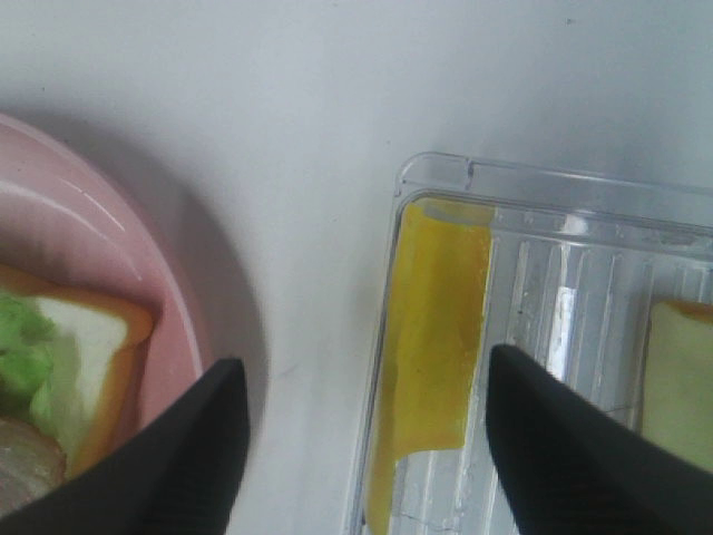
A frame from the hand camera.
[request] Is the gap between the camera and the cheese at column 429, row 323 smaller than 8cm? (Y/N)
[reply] N
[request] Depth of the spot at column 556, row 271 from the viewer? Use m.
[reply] It's 0.200m away.
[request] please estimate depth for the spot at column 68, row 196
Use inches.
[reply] Depth: 7.9in.
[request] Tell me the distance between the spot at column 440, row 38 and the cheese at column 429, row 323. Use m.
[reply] Approximately 0.101m.
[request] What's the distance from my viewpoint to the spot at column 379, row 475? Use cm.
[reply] Somewhere near 15.5cm.
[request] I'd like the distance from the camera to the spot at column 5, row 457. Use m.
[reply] Roughly 0.172m from the viewpoint.
